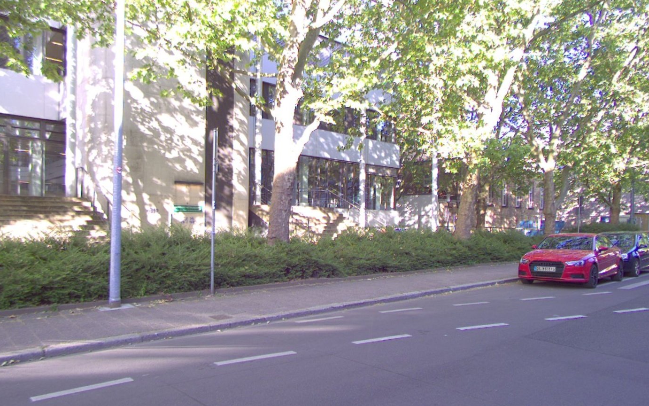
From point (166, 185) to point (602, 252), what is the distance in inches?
549

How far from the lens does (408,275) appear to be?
13.4m

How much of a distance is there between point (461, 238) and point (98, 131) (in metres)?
13.4

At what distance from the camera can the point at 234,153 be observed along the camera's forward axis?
19256 mm

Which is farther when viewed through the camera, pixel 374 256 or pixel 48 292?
pixel 374 256

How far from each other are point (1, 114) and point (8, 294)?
14037 millimetres

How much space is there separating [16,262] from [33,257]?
35cm

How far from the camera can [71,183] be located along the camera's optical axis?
15462 mm

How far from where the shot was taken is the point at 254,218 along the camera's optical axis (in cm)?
2086

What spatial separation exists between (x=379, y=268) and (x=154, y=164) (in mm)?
9053

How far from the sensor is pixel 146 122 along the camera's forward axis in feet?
54.1

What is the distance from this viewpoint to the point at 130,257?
8.87 metres

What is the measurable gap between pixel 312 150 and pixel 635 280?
18.6m

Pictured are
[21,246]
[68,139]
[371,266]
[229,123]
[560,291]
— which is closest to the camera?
[21,246]

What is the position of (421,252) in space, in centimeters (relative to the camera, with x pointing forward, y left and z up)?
(1482, -297, -147)

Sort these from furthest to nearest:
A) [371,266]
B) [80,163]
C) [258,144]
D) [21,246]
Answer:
[258,144] > [80,163] > [371,266] > [21,246]

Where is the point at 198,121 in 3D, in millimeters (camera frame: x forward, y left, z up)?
(18069, 4967, 3063)

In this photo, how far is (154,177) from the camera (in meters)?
16.7

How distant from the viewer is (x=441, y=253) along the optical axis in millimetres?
15698

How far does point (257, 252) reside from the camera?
10.7 metres

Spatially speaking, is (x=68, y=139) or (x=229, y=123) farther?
(x=229, y=123)

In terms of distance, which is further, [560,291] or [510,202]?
[510,202]

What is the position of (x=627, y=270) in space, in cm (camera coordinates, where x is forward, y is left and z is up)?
(1755, -1061, -231)
